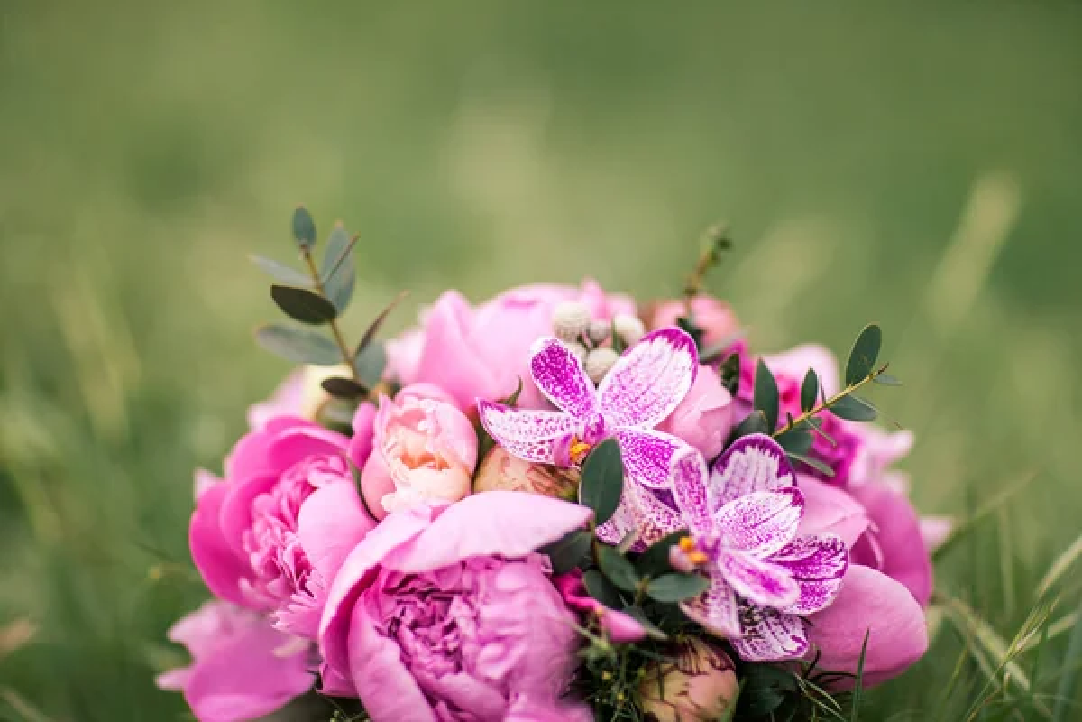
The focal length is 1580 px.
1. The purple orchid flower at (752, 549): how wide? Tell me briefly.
Around 73 millimeters across.
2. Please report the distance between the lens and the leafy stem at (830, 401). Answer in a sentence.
I'd estimate 562 millimeters.
